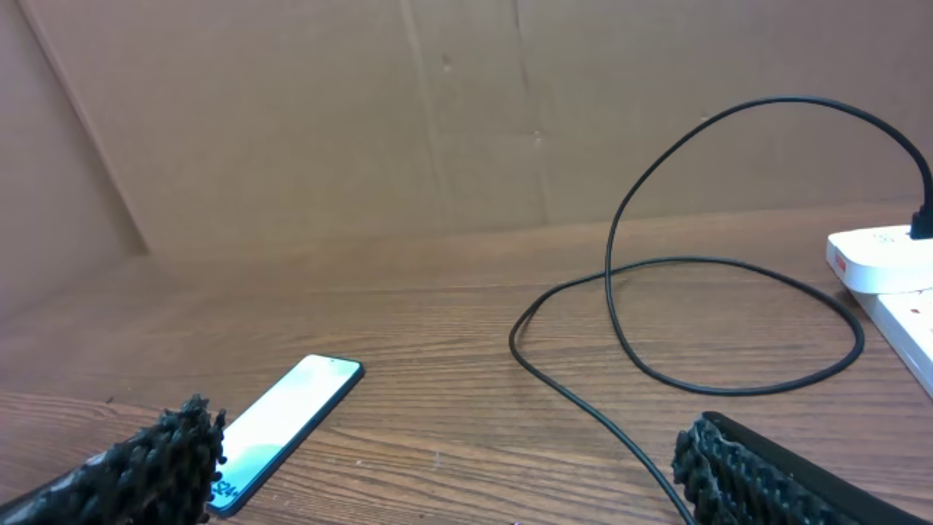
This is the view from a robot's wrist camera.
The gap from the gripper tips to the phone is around thirty-four centimetres.
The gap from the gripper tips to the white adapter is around thirty-eight centimetres.
